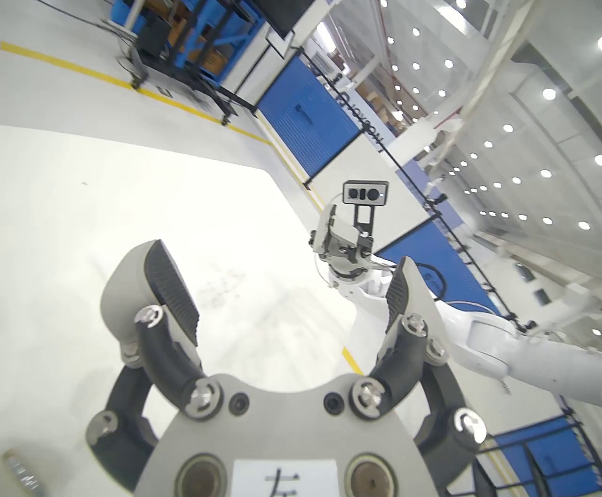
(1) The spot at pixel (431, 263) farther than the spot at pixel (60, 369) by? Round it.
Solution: 110 in
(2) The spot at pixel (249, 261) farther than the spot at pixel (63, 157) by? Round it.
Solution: 7 in
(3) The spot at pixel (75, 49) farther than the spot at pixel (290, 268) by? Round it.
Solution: 33 in
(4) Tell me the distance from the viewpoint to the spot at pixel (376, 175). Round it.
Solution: 118 in
